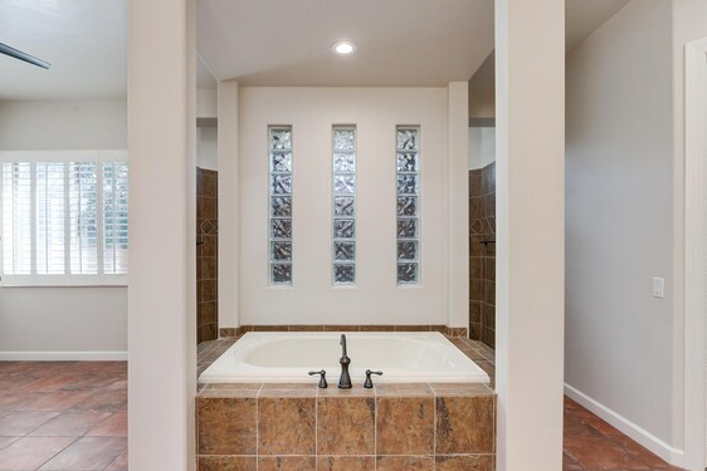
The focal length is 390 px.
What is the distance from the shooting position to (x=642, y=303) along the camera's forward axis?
2.34m

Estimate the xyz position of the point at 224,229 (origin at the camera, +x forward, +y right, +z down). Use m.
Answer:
(3.17, -1.06, -0.05)

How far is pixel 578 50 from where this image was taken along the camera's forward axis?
9.80ft

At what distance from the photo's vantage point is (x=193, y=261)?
1863 mm

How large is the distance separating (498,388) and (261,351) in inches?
66.3

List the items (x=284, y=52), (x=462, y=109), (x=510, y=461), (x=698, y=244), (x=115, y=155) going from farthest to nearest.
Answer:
1. (x=115, y=155)
2. (x=462, y=109)
3. (x=284, y=52)
4. (x=698, y=244)
5. (x=510, y=461)

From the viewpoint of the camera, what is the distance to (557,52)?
72.1 inches

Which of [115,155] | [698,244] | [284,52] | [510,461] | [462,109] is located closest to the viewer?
[510,461]

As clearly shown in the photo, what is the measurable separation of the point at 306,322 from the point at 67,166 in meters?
3.03

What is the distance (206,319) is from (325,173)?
1.61 m

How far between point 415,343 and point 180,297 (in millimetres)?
1808

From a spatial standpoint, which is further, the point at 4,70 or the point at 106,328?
the point at 106,328

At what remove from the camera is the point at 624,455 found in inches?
86.9

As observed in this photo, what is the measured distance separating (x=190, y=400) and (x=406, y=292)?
196cm

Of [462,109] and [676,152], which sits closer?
[676,152]

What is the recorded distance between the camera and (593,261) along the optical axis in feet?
9.14

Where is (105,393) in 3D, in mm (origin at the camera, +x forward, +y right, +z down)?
(3115, -2046, 1306)

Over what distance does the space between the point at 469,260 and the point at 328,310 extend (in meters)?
1.32

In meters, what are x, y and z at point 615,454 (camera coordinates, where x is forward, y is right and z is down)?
(2.22, 1.51, 1.26)

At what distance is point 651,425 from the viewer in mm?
2253

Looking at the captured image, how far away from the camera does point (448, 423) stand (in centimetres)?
190

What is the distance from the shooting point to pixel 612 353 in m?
2.58

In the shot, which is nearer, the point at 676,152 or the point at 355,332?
the point at 676,152
